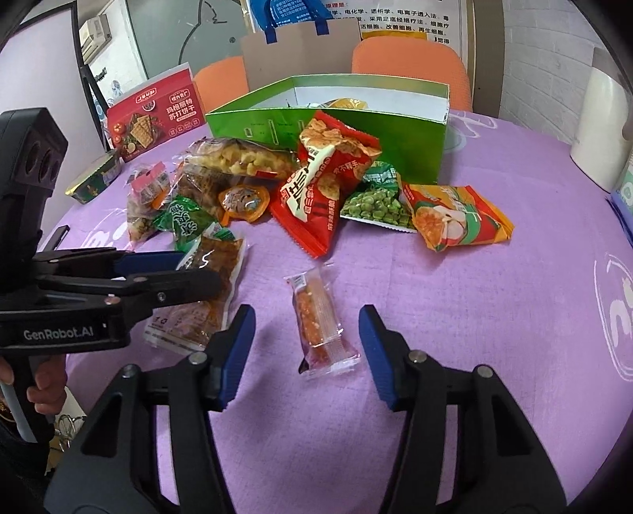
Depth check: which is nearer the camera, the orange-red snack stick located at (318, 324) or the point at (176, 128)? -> the orange-red snack stick located at (318, 324)
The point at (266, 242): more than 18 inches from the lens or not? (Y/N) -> N
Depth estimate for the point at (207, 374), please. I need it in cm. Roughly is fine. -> roughly 7 centimeters
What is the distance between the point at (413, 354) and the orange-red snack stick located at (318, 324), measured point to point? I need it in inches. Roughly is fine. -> roughly 2 inches
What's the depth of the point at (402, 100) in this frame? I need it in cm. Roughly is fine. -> roughly 30 centimeters
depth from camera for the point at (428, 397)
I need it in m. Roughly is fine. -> roughly 0.06 meters
